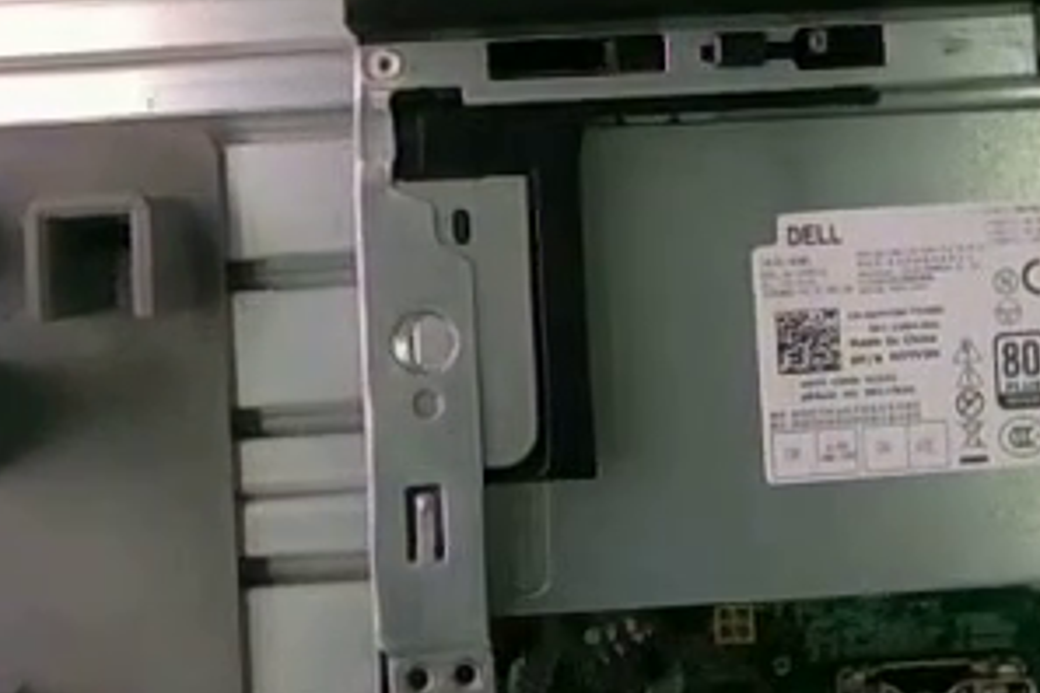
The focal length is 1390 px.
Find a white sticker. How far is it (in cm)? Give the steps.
Pixel: (1013, 330)
Edge pixels: (989, 205), (1005, 468)
Span in pixels = √((1005 - 989)² + (468 - 205)²) = 263 px
Actual span ≈ 4.2 cm
Distance from the camera = focal length × actual span / span in pixels = 1390 × 4.2 / 263 = 22.2 cm
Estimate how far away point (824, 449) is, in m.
0.218
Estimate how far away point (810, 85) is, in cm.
21.1
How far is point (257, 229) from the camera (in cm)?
37.4
